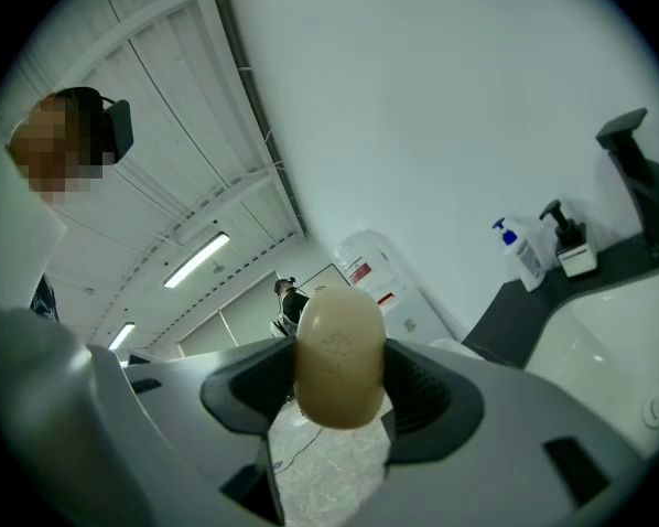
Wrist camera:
Operator: What depth does the camera see point [244, 314] at?
Robot: 11.0 feet
Operator: how far away is point [256, 330] from the camera in this shot
Robot: 10.7 feet
Operator: Not the pixel distance, the real one: how far is point [296, 140] from point [244, 314]?
Robot: 11.5 feet
Operator: Judge whether point [441, 278] lies more than 0.89 feet away from the camera. Answer yes or no.
Robot: yes
